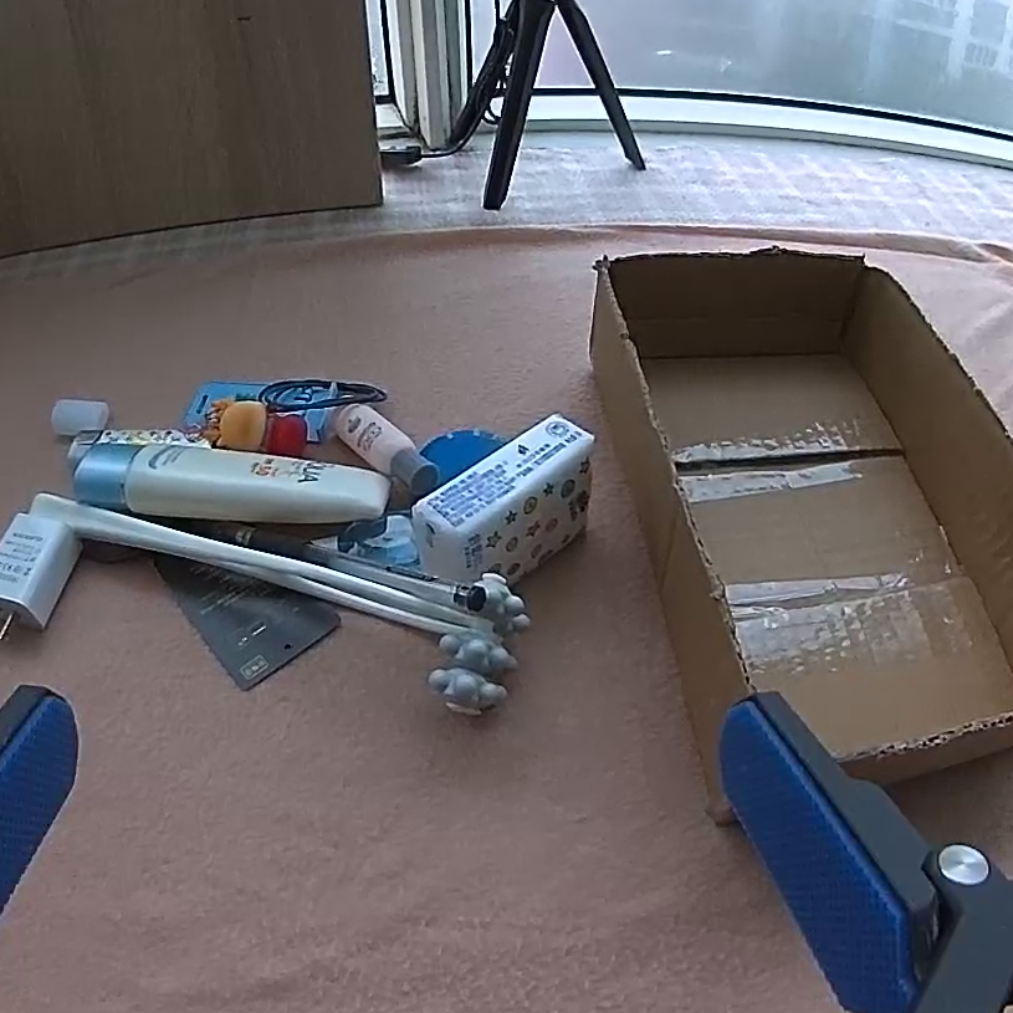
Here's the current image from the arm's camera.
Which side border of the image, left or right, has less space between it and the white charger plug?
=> left
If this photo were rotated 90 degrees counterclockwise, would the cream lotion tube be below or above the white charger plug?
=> above
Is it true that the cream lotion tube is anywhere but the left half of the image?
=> no
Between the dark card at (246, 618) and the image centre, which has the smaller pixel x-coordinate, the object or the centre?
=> the object
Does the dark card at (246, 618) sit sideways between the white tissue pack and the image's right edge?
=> no
